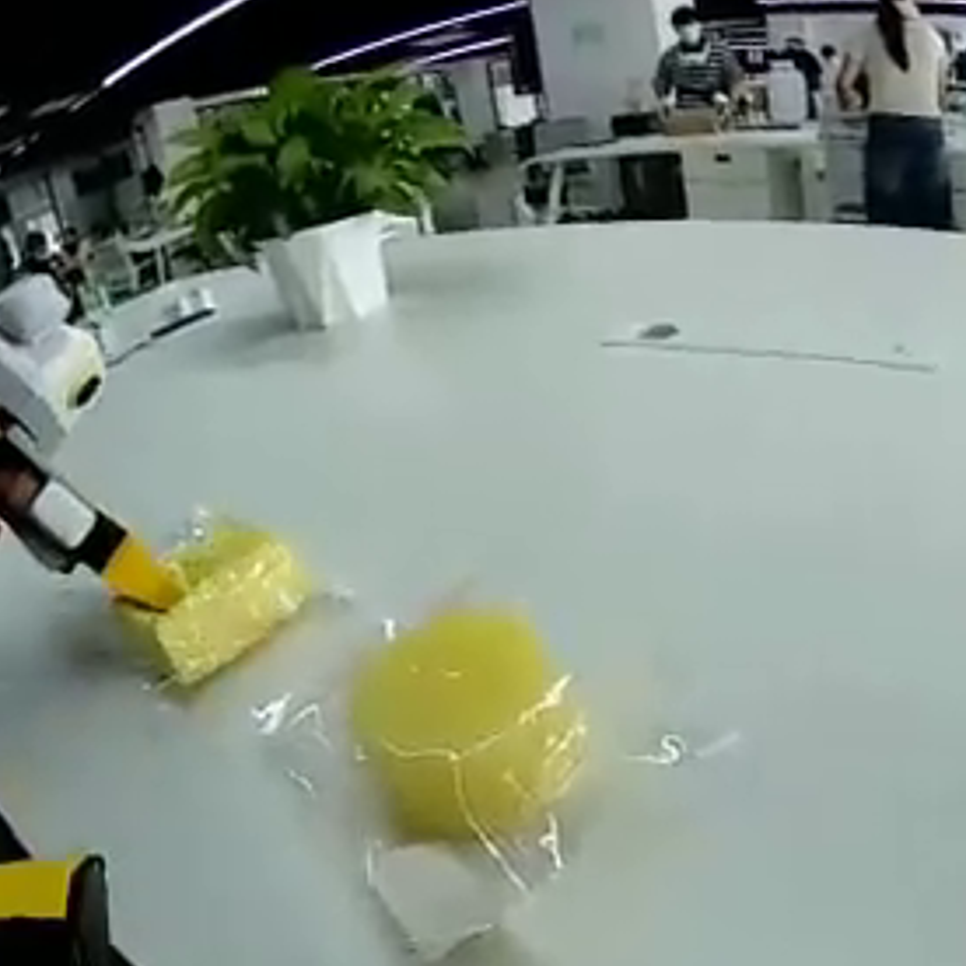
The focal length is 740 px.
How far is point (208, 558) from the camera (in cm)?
35.5
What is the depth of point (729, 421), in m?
0.479
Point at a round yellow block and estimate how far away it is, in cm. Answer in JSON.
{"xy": [467, 719], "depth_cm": 23.3}
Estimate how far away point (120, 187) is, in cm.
485.6
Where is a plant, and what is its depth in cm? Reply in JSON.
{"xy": [313, 152], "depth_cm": 73.6}
